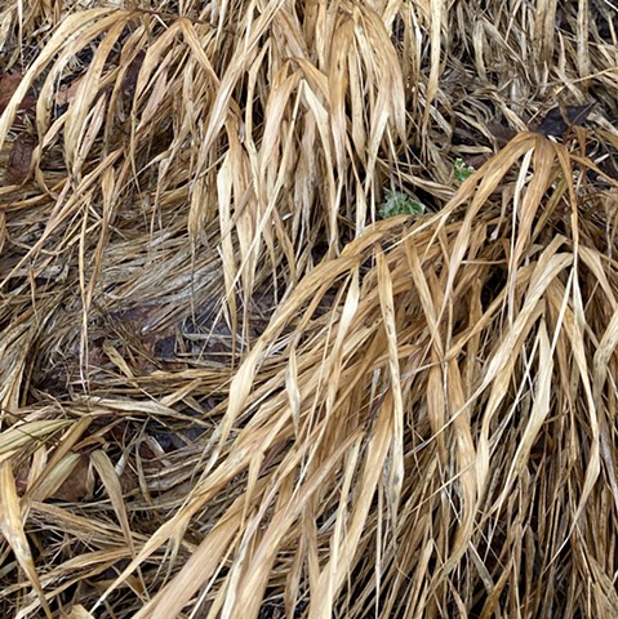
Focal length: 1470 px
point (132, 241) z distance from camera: 1.45 m
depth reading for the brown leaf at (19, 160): 1.49 m
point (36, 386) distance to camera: 1.38 m
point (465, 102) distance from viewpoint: 1.53 m
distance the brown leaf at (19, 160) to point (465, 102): 0.46 m
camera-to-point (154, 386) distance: 1.35 m
